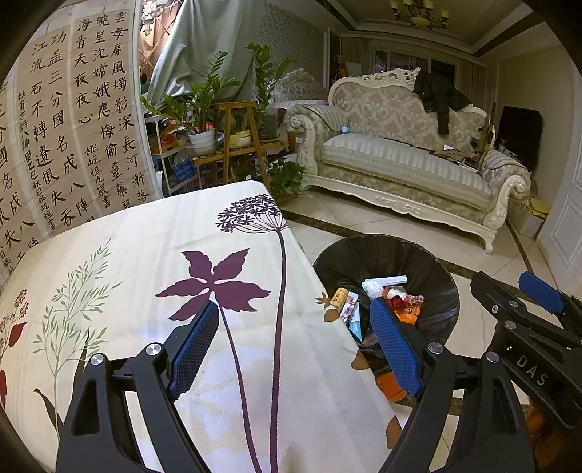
Relative to the camera, is the spot at pixel column 243, row 207 farther off than the spot at pixel column 231, row 130?
No.
The spot at pixel column 260, row 156 is how far from the camera?
Approximately 123.2 centimetres.
Give me the direct distance from the spot at pixel column 231, row 130 to the spot at pixel column 122, row 115.
Approximately 63.5 centimetres.
depth check: the spot at pixel column 311, row 228 vs the spot at pixel column 377, row 415, which is farther
The spot at pixel column 311, row 228.
I need to know which is nearer the camera, the spot at pixel column 122, row 115 or the spot at pixel column 126, row 312.
The spot at pixel column 126, row 312.
